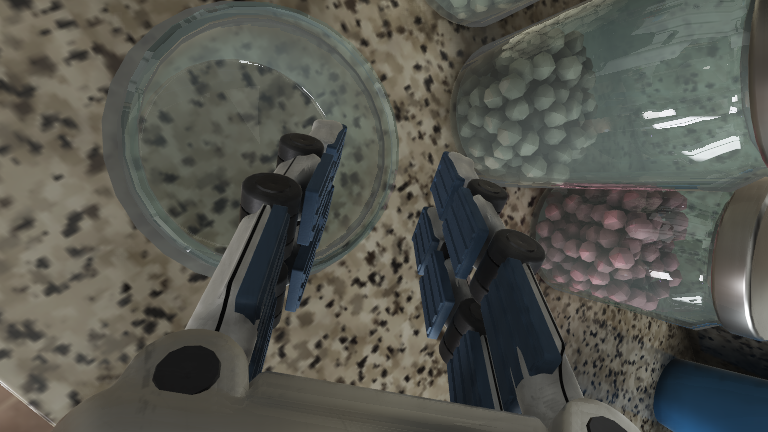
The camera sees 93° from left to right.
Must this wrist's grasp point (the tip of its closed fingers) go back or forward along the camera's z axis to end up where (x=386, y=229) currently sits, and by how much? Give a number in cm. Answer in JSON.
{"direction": "forward", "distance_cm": 16.7}

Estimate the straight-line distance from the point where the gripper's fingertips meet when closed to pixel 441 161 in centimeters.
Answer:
3.3

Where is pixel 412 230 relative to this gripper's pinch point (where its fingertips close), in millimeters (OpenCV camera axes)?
(27, 16, 181)

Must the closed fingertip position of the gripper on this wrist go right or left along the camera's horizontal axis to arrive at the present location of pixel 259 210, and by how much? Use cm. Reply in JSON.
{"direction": "left", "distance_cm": 2.8}

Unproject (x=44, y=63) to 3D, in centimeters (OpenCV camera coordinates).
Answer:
(-18.6, -8.4, 20.1)

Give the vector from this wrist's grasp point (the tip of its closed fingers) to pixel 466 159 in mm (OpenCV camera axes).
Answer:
(35, -20, 2)

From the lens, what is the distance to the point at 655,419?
23.23 inches

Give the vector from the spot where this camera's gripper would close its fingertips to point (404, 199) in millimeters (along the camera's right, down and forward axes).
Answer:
(19, -11, 174)

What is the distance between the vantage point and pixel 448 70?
1.096ft

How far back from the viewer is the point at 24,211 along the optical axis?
203 millimetres

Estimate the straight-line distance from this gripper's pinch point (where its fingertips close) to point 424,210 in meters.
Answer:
0.028

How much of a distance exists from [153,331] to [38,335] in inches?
2.21

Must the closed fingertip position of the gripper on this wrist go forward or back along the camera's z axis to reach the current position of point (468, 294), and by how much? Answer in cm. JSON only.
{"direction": "back", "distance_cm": 2.4}

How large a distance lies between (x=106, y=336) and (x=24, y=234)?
0.073 metres

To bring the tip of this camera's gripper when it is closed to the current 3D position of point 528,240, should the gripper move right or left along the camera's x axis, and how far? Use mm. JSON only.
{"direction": "right", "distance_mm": 42}

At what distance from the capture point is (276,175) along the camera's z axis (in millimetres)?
98

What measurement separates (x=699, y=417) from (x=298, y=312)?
0.608 metres

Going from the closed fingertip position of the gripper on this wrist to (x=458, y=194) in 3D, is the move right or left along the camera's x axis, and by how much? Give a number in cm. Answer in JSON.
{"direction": "right", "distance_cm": 2.7}

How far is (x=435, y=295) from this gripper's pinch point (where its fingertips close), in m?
0.042

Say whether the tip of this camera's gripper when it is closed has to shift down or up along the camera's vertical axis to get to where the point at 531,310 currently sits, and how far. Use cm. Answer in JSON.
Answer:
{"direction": "down", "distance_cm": 2.3}
